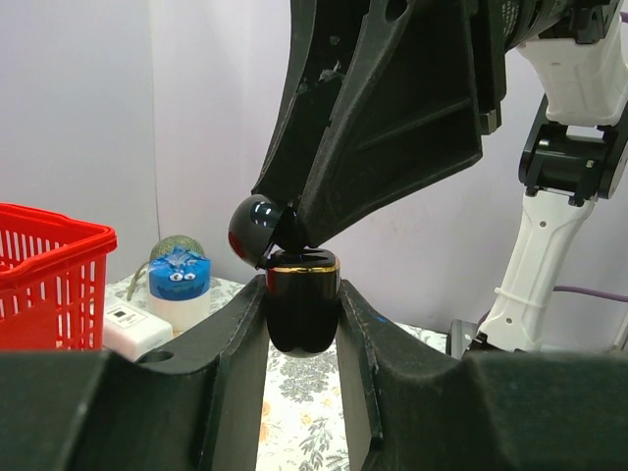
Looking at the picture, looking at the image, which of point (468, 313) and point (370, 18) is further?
point (468, 313)

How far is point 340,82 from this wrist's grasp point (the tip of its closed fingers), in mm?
83

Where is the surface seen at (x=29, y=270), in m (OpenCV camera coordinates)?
(-0.272, 0.031, 0.374)

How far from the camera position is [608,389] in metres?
0.033

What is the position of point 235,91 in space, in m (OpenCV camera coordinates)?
(-0.152, -0.314, 0.818)

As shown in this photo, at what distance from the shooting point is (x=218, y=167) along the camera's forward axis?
35.01 inches

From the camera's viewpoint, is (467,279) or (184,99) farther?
(184,99)

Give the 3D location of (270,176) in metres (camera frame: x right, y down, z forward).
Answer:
(-0.014, -0.024, 0.149)

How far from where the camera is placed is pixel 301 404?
553mm

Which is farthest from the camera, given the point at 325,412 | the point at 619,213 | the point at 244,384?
the point at 619,213

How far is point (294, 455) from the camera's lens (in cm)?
47.2

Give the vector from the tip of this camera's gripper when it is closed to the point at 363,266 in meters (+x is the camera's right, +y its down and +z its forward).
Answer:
(0.125, 0.041, 0.684)

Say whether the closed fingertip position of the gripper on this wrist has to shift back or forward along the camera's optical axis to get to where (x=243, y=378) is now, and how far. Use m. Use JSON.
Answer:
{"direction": "back", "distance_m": 0.069}

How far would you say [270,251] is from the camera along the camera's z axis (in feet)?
0.391

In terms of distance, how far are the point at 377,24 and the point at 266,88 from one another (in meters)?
0.715

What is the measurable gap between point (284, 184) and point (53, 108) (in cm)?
73.2

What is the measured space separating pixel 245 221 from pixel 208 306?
0.669 meters

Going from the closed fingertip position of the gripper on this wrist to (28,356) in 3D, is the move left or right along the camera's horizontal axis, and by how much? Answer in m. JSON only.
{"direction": "left", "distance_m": 0.024}

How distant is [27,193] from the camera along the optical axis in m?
0.676

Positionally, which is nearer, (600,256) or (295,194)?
(295,194)

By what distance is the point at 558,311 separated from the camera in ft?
2.390

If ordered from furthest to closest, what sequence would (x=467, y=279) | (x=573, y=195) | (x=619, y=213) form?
(x=467, y=279)
(x=619, y=213)
(x=573, y=195)

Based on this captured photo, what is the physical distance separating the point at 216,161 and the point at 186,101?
14.8cm

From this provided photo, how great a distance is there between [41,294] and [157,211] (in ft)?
1.949

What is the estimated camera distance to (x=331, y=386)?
0.597m

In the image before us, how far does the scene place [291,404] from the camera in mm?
551

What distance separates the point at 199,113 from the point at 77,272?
535 mm
